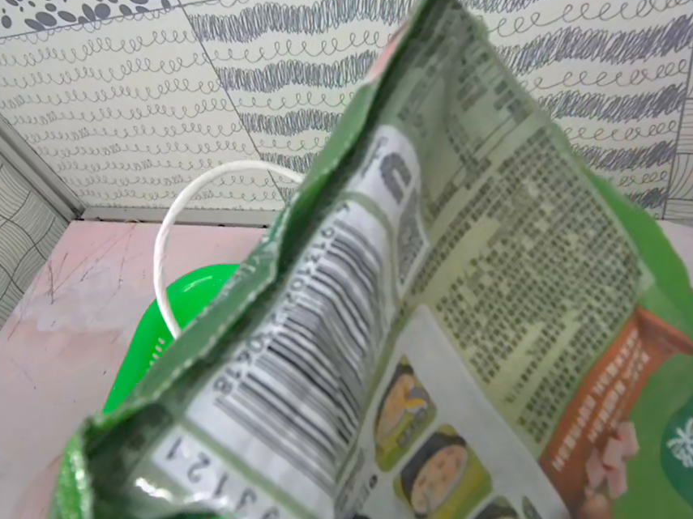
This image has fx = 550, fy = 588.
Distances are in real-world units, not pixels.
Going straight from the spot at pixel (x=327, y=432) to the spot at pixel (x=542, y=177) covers 3 inches.
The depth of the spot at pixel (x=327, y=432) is 3 inches.
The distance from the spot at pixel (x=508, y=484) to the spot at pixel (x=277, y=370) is 2 inches.
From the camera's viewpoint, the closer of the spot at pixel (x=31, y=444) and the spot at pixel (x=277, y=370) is the spot at pixel (x=277, y=370).
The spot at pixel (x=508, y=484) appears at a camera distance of 4 inches.
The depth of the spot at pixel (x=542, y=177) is 4 inches.
